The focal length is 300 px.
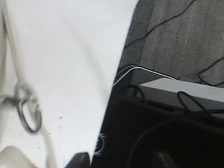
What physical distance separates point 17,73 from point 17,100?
2.2cm

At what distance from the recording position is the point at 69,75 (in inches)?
10.05

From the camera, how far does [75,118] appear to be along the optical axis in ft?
0.829

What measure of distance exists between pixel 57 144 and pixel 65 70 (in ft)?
0.205

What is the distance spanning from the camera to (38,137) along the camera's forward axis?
0.244m

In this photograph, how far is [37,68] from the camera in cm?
24.9

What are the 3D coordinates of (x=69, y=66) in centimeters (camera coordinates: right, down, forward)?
(-3.6, -1.5, 25.6)

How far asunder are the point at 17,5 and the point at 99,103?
107 millimetres

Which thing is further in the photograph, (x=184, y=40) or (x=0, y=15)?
(x=184, y=40)

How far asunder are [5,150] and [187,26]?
1.152 metres

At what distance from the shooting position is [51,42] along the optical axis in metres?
0.255

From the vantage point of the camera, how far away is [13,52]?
0.246 meters

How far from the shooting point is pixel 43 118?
24.6cm

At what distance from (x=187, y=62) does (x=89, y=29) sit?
3.451 ft

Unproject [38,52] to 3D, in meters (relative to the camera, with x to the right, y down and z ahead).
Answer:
(-0.062, -0.026, 0.251)

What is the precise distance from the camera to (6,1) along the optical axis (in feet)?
0.816

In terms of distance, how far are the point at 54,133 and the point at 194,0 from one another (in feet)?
3.904

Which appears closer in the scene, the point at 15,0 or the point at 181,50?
the point at 15,0

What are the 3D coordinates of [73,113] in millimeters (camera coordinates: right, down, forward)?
(-32, 26, 253)

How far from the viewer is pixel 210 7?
131.1cm
